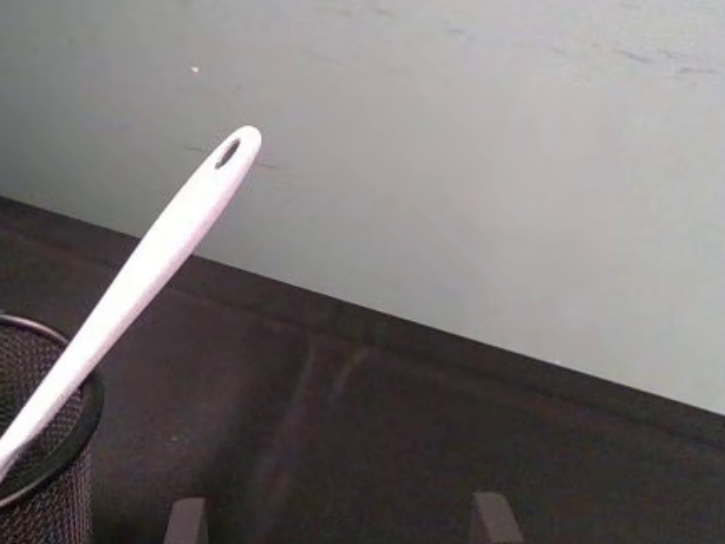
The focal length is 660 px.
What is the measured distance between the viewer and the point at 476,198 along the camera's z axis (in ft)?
2.309

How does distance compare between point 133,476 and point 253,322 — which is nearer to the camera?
point 133,476

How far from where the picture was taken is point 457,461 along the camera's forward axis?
342mm

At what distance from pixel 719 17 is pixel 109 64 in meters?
0.605

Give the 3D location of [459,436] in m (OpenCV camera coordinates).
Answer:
(0.050, 0.087, 0.355)

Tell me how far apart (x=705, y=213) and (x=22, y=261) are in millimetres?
591

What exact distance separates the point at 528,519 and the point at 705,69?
43.7 cm

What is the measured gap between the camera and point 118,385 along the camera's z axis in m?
0.348

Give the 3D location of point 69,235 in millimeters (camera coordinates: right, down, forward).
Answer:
(-205, -26, 444)

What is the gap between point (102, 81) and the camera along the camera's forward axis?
0.751 m

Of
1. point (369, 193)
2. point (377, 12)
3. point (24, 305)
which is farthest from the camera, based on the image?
point (369, 193)

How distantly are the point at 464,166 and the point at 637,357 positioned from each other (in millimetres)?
287

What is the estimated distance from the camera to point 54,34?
0.734 meters

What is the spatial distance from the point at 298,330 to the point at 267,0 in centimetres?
39.9

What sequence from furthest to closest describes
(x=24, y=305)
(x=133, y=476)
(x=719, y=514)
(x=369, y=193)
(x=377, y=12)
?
(x=369, y=193) > (x=377, y=12) > (x=24, y=305) > (x=719, y=514) > (x=133, y=476)

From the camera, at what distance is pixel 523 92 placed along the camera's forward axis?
0.633 m

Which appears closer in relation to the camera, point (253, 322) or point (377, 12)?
point (253, 322)

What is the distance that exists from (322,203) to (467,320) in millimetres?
219

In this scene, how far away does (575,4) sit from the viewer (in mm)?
580

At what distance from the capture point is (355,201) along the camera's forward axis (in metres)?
0.745

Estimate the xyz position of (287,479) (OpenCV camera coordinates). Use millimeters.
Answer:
(-37, 101, 317)

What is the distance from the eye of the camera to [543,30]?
1.965 ft

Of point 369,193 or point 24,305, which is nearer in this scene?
point 24,305
